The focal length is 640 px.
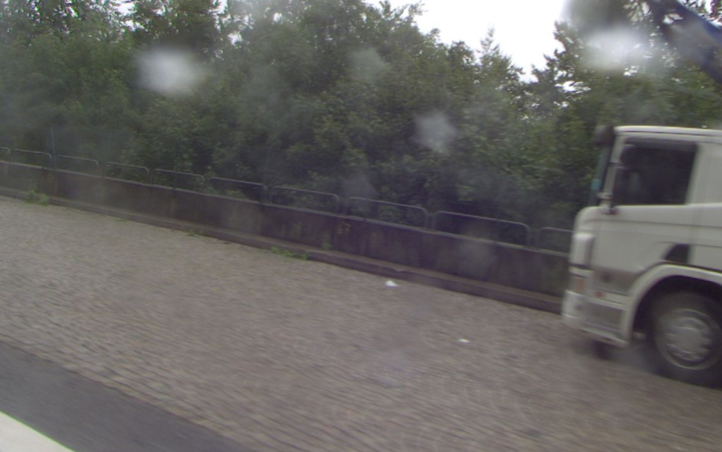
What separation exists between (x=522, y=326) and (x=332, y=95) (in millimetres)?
12601

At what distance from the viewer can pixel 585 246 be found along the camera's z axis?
7.19m

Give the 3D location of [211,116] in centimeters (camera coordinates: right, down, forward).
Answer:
(-483, -344, 2098)

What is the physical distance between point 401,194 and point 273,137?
4.73 metres

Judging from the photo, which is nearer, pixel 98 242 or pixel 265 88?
pixel 98 242

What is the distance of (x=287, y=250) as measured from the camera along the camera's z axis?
42.9ft

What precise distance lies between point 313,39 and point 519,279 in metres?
12.1

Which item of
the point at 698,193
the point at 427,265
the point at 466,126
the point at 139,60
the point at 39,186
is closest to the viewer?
the point at 698,193

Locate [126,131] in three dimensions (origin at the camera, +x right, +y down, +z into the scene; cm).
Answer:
(-851, -334, 2378)

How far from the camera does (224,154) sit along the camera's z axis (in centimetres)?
2008

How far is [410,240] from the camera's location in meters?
12.5

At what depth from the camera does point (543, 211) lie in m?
17.5

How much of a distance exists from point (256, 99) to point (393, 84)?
564 cm

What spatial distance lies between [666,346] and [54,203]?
15443 millimetres

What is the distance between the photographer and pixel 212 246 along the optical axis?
41.6 ft

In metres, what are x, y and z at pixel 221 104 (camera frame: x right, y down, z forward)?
(-4.55, -3.84, 21.21)

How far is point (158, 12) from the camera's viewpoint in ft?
121

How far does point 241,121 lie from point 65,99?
994 cm

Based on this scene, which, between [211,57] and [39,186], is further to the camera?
[211,57]

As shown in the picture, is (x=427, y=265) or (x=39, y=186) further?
(x=39, y=186)

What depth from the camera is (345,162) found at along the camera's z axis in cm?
1662

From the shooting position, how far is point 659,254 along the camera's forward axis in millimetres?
6712

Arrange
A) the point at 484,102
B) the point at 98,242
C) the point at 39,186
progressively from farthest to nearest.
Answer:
the point at 39,186
the point at 484,102
the point at 98,242
